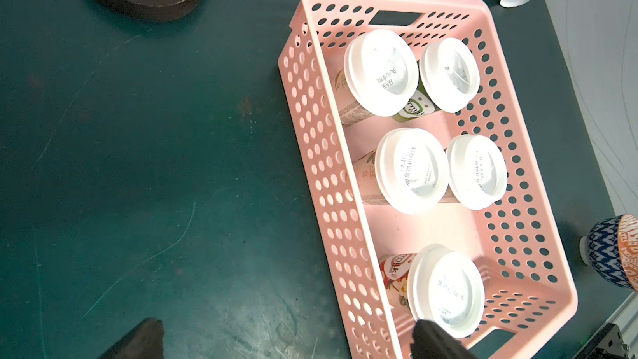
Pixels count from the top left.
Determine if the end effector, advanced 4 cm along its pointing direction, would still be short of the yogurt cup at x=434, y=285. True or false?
True.
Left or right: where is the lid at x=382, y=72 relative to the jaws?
To grasp the lid at x=382, y=72, the jaws have to slide right.
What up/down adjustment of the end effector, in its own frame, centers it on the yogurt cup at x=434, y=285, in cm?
The up/down move of the end effector in its own frame that lines it up with the yogurt cup at x=434, y=285 is 7.2 cm down.
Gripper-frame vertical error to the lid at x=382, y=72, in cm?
For the arm to point straight at the lid at x=382, y=72, its up/down shift in the gripper frame is 6.9 cm up.
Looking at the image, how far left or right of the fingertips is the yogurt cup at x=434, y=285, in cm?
The arm's lateral step to align the jaws with the yogurt cup at x=434, y=285 is 11.7 cm right.
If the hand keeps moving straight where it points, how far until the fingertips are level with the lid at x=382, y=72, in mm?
Moving straight along its axis, the tool tip reaches the level of the lid at x=382, y=72 after 186 mm.
